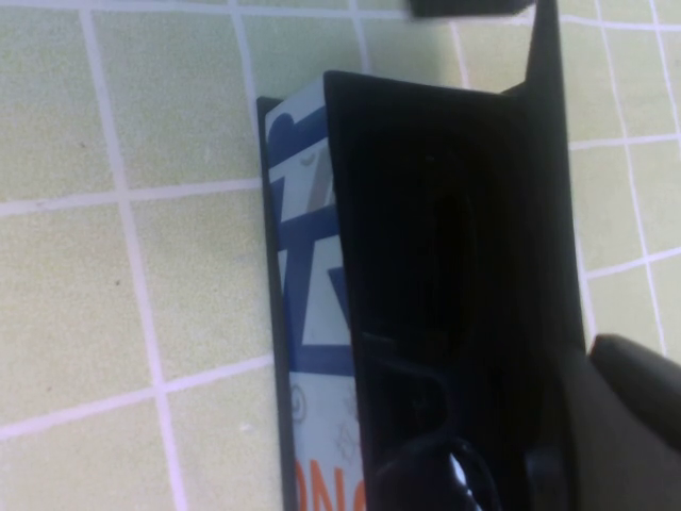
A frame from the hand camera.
(1) I need to know which of the point at 83,164 and the point at 578,421 is farther from the camera.
A) the point at 83,164 B) the point at 578,421
Solution: A
(2) So how far away from us is the point at 386,194 in this picture?
A) 1.26 m B) 0.30 m C) 0.15 m D) 0.62 m
Solution: C
(3) Is the point at 650,393 more in the foreground than the point at 653,259?
A) Yes B) No
Solution: A
(4) Depth reading at the point at 275,181?
A) 0.12 m B) 0.17 m C) 0.26 m
Solution: B
(5) Camera distance of the point at 642,475?
A) 0.07 m B) 0.13 m
Solution: A
